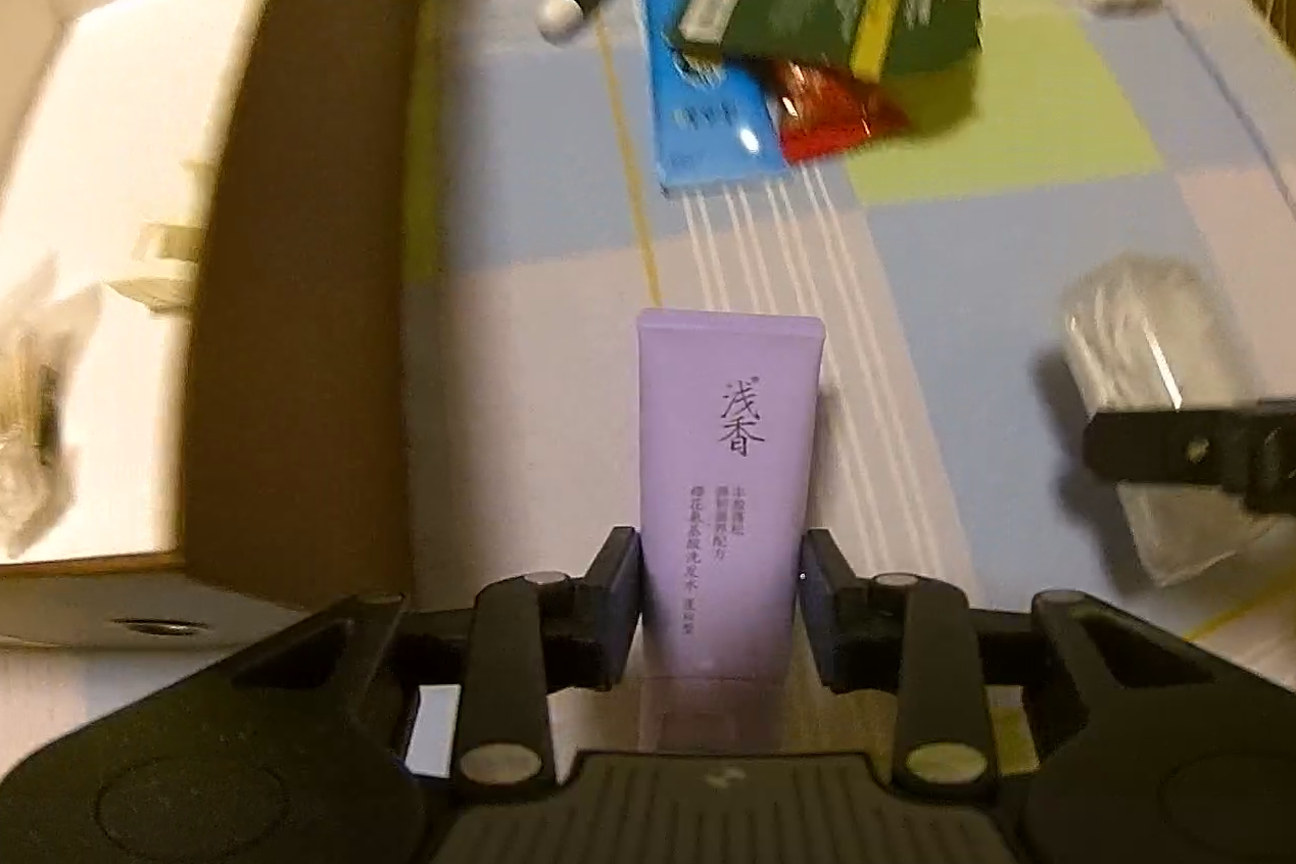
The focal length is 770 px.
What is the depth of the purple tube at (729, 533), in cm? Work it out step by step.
Real size ~ 3.0 cm
Opposite edges: (640, 528), (799, 537)
Apparent size = sqrt((799 - 640)**2 + (537 - 528)**2) = 159 px
Depth = focal length * real size / apparent size = 770 * 3.0 / 159 = 14.5 cm
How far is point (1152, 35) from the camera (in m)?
0.31
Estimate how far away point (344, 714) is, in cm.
6.4
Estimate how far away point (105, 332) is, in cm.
18.9
